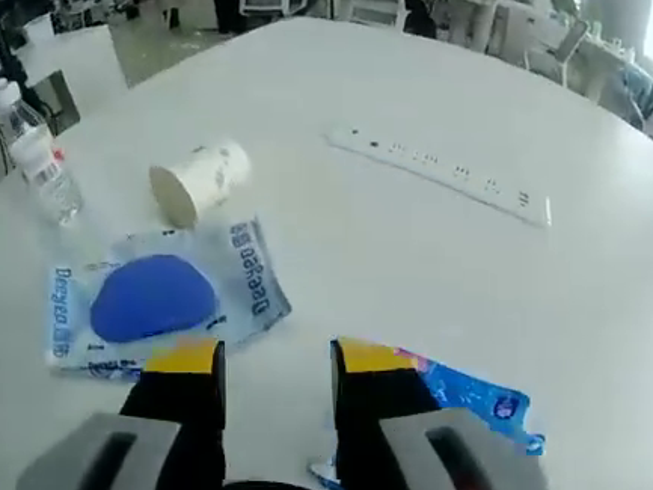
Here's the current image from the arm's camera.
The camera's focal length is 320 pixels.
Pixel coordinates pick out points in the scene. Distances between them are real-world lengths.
est. distance the spot at pixel (18, 297) to the spot at pixel (466, 401):
413 mm
the spot at pixel (466, 401) vs the spot at pixel (407, 428) nearer:
the spot at pixel (407, 428)
the spot at pixel (18, 297) distance to camera:
211 mm
the spot at pixel (242, 17) range from camera:
2567 mm
est. distance the spot at pixel (242, 17) to the spot at pixel (36, 279):
3366 mm
the spot at pixel (407, 428) distance from the spot at pixel (391, 112):
437 mm
the spot at pixel (36, 279) depth value:
228 mm
the spot at pixel (76, 94) range from camera:
1260 mm
